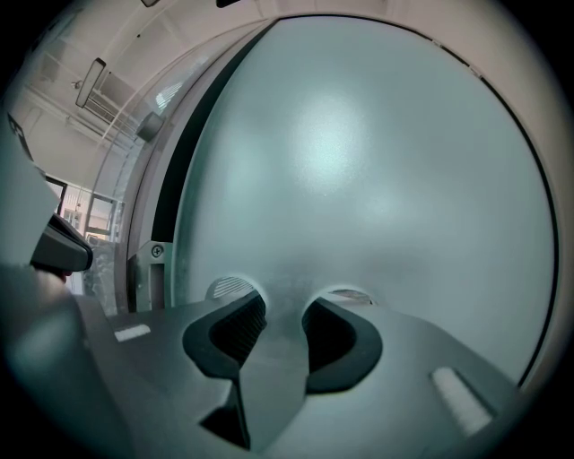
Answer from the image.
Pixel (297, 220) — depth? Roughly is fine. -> 4 in
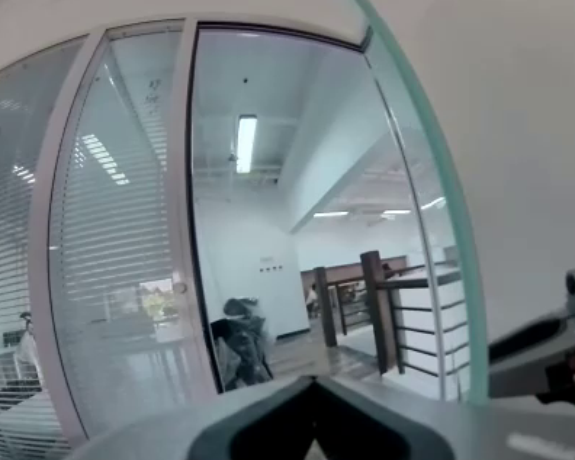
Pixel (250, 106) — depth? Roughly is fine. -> 114 in
